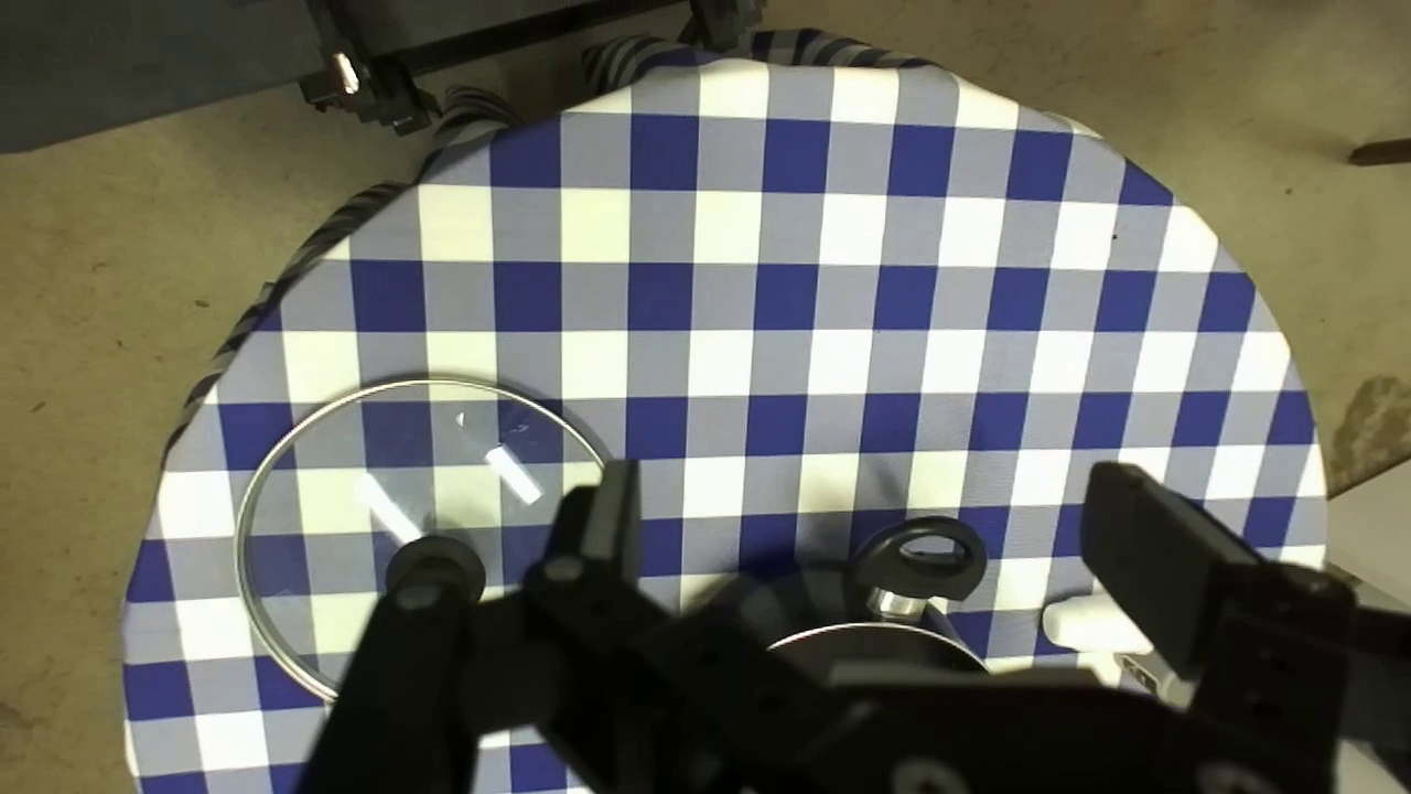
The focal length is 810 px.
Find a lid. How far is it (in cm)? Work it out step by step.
Pixel: (438, 455)
Endpoints: (245, 603), (552, 412)
Size in the image = √((552 - 245)² + (603 - 412)²) = 362 px
Real size ≈ 23.4 cm
Depth = focal length × real size / size in the image = 810 × 23.4 / 362 = 52.4 cm
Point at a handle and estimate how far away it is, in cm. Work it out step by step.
Pixel: (913, 575)
Endpoints: (854, 560), (986, 556)
Size in the image = √((986 - 854)² + (560 - 556)²) = 132 px
Real size ≈ 7.5 cm
Depth = focal length × real size / size in the image = 810 × 7.5 / 132 = 46.0 cm
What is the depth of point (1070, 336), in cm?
56.2
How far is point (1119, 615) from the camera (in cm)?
60.6
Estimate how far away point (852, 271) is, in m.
0.522
